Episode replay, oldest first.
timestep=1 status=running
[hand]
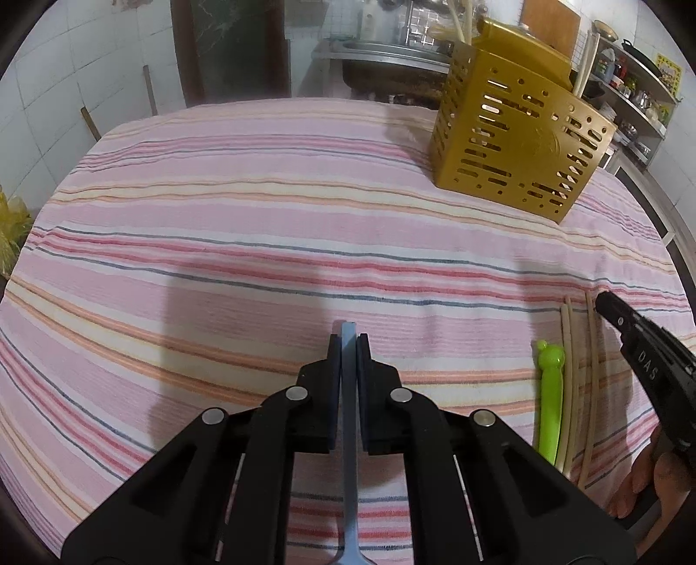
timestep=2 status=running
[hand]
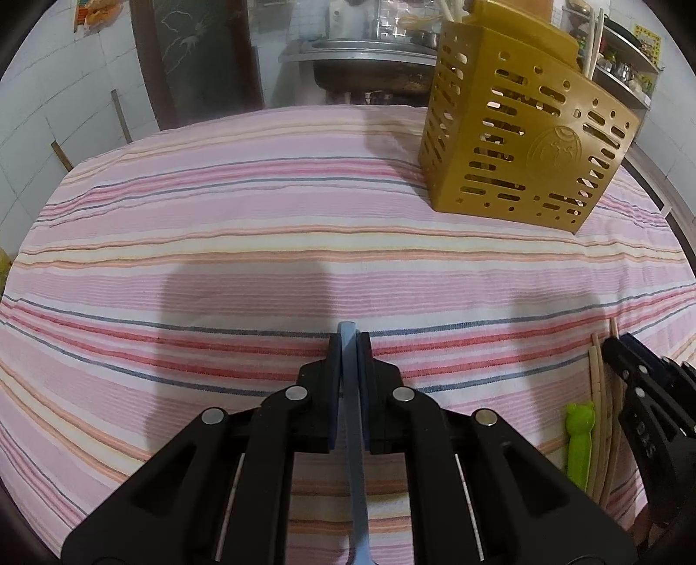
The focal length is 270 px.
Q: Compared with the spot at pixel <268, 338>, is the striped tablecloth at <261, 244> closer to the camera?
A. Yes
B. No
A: B.
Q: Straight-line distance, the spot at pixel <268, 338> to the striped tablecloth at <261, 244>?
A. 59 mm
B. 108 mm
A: A.
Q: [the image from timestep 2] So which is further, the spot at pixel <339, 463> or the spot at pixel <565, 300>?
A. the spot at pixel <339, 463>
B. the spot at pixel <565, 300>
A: B.
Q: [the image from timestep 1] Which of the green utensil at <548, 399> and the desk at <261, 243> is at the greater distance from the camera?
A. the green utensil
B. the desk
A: B.
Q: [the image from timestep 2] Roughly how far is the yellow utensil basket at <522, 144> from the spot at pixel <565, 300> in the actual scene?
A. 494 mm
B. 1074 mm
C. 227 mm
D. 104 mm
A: D.
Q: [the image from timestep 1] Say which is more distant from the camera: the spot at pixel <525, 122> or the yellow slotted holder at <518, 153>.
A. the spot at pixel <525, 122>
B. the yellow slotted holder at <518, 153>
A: B.
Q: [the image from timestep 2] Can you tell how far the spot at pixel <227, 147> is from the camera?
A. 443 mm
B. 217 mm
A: B.
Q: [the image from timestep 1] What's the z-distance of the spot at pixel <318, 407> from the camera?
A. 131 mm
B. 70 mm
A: B.
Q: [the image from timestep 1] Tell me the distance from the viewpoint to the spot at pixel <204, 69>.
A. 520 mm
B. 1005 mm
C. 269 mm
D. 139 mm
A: B.
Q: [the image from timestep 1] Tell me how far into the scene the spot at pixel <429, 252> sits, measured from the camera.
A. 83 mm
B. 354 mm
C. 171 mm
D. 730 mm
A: C.
